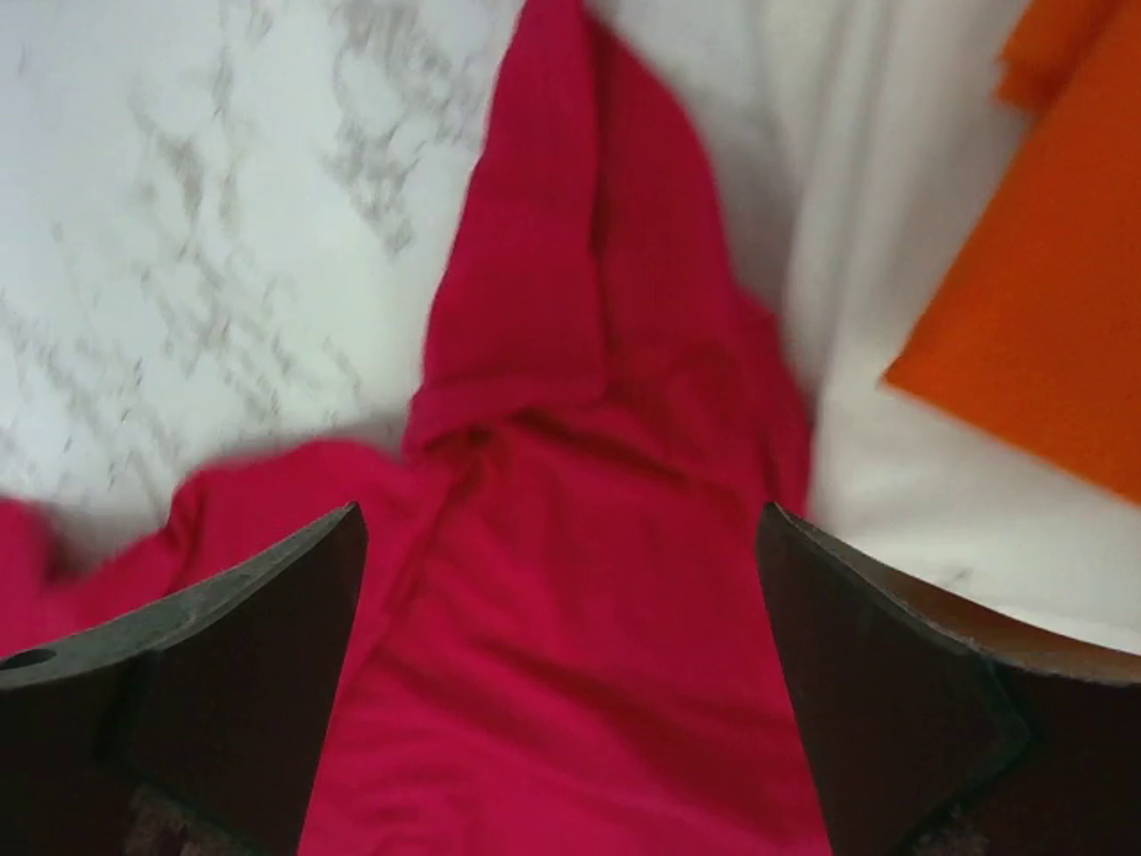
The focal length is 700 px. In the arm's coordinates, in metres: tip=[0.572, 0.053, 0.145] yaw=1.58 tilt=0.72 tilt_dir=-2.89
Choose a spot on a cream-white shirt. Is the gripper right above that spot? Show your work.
Cream-white shirt: pixel (856, 214)
Spot straight below the gripper: (627, 431)
Gap right in the picture ≈ 0.067 m
Gap up in the picture ≈ 0.069 m
Picture right, in the arm's axes = (cos(yaw), sin(yaw)) = (cos(1.58), sin(1.58)) = (-0.009, 1.000)
Picture up, in the arm's axes = (-sin(yaw), cos(yaw)) = (-1.000, -0.009)
Move = gap right · picture right + gap up · picture up = 0.067 · (-0.009, 1.000) + 0.069 · (-1.000, -0.009) = (-0.070, 0.066) m
New position = tip + move = (0.572, 0.053) + (-0.070, 0.066) = (0.502, 0.119) m
Length of the move = √((-0.070)² + 0.066²) = 0.096 m
Lined up (within 0.02 m)? 0.096 ≥ 0.02, so no
